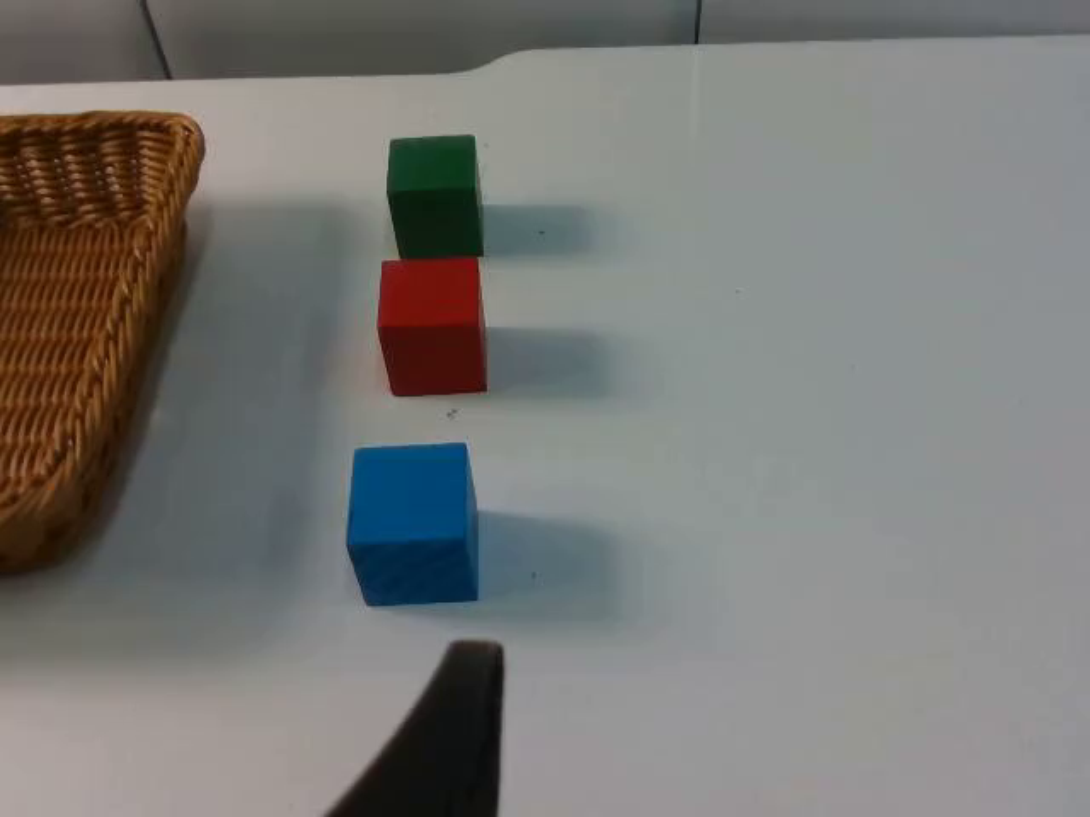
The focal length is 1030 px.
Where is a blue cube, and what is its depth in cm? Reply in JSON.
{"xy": [413, 521], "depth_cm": 41.6}
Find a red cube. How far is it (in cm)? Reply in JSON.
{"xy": [433, 325], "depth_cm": 49.3}
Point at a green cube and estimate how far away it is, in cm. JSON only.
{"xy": [433, 194], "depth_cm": 56.7}
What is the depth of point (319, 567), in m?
0.46
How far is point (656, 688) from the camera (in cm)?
41.7
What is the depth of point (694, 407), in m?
0.52
